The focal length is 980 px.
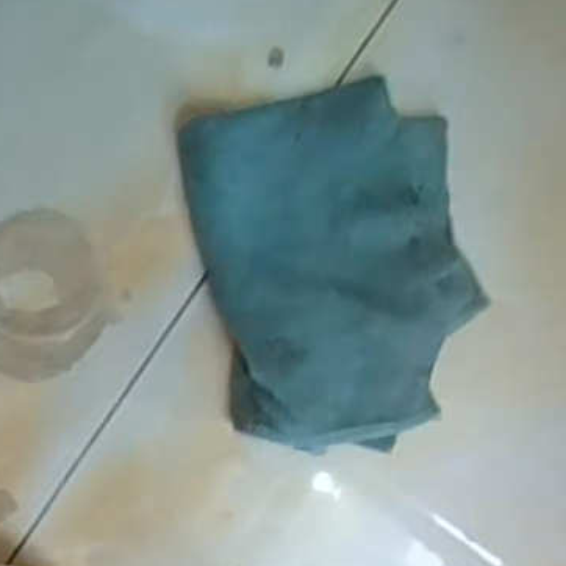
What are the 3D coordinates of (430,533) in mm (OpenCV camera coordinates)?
(75, 128, 497)

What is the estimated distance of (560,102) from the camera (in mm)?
513

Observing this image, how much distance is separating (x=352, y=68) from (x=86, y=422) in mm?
213

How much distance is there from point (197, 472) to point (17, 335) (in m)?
0.111

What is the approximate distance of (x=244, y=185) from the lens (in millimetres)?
463

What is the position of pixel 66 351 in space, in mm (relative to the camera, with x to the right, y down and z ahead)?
(-105, 33, 468)

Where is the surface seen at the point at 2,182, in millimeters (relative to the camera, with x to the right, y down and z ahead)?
(-131, -47, 456)

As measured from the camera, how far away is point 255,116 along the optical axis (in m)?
0.470

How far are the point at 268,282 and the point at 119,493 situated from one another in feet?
0.419

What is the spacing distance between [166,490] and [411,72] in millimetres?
235

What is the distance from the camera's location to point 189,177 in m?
0.469

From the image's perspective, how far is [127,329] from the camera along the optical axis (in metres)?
0.473

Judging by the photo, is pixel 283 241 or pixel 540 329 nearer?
pixel 283 241

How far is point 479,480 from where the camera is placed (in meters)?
0.505

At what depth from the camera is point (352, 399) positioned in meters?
0.463

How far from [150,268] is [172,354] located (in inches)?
1.69

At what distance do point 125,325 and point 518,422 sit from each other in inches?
8.18

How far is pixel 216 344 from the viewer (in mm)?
477

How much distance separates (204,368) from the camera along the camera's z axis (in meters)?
0.477
